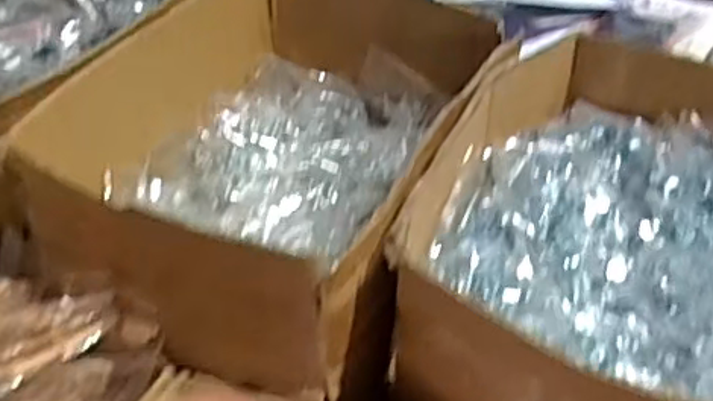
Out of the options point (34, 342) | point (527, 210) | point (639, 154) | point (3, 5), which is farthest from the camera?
point (3, 5)

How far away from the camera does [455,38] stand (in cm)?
70.3

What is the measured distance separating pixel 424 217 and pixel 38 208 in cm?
24.9

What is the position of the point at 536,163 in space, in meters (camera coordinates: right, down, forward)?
(0.137, -0.028, 0.636)

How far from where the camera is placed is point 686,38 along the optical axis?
840 mm

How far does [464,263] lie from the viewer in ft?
1.882

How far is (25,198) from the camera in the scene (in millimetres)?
574

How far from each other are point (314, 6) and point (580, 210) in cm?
30.3

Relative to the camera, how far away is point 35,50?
2.315 ft

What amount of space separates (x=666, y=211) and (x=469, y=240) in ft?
0.536

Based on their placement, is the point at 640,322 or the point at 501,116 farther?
the point at 501,116

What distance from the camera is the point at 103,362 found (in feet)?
1.905

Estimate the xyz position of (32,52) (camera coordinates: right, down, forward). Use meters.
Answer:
(-0.257, -0.119, 0.702)

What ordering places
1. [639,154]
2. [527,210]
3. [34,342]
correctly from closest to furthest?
[34,342] → [527,210] → [639,154]

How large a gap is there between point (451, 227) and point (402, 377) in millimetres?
105

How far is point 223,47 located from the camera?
74.0 centimetres

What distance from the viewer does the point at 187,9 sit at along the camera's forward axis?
26.57 inches

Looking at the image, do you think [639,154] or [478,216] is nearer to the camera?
[478,216]

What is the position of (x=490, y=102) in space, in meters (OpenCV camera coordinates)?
(0.100, -0.072, 0.621)

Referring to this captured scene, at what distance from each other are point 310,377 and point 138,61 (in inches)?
10.71

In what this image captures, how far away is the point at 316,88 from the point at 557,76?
0.237 meters

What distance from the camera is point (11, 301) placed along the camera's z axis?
594mm

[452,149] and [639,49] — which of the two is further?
[639,49]
